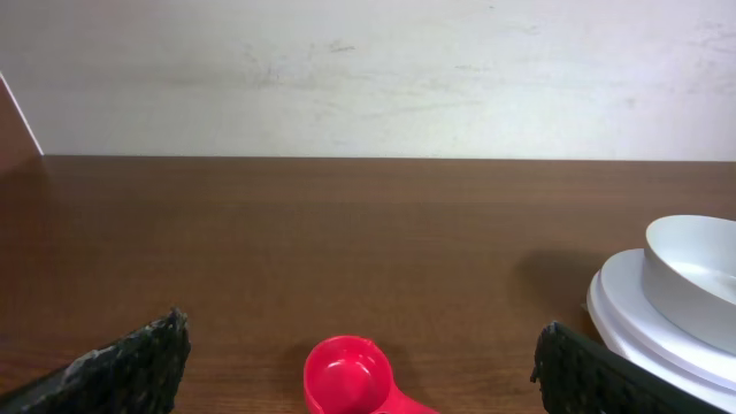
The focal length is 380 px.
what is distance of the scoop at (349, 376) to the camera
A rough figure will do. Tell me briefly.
I'd say 26 centimeters.

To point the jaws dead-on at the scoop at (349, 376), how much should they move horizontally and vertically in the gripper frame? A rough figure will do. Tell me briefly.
Go 1 centimeter to the left and 15 centimeters down.

